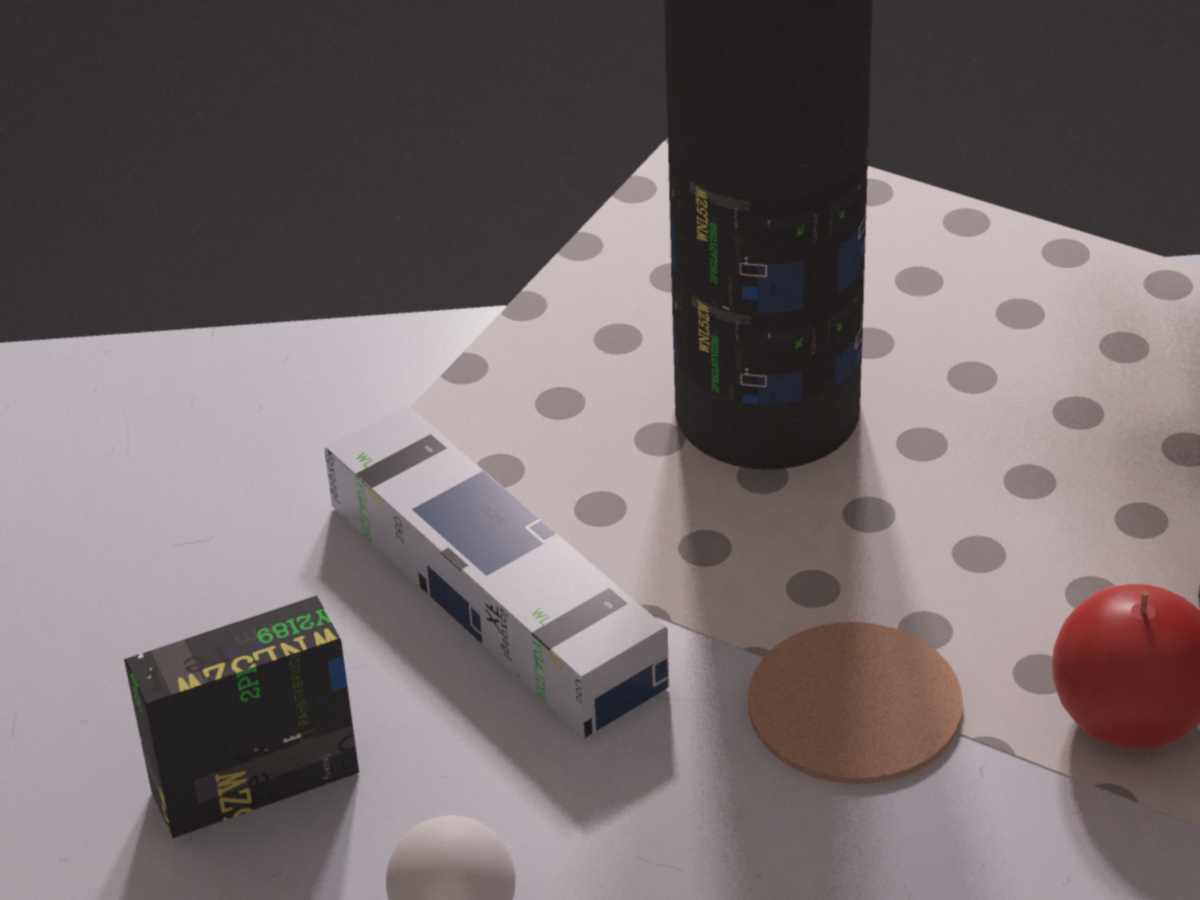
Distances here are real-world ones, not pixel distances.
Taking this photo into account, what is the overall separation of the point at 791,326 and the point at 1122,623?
0.212m

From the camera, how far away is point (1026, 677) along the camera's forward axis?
124.5cm

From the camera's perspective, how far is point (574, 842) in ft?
3.891

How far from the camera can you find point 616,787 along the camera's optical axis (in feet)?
3.961

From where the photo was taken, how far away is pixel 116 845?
1.194 m

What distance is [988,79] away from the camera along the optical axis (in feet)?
10.310

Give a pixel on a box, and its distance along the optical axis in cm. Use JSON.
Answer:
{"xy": [499, 570], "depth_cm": 125.2}

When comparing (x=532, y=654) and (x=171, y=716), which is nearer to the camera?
(x=171, y=716)

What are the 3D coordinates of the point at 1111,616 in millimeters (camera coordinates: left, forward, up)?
(-208, 1183, -68)

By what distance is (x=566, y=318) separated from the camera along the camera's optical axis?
1.439 m

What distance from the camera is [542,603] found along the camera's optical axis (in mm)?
1236

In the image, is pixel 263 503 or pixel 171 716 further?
pixel 263 503

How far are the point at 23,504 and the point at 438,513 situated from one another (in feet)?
0.686

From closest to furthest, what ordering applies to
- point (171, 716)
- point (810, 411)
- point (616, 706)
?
point (171, 716) < point (616, 706) < point (810, 411)

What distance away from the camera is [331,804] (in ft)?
3.957

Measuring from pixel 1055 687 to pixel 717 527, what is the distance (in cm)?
18.7

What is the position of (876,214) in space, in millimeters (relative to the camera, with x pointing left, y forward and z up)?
(-142, 1493, 121)

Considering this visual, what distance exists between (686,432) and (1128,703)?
281 millimetres
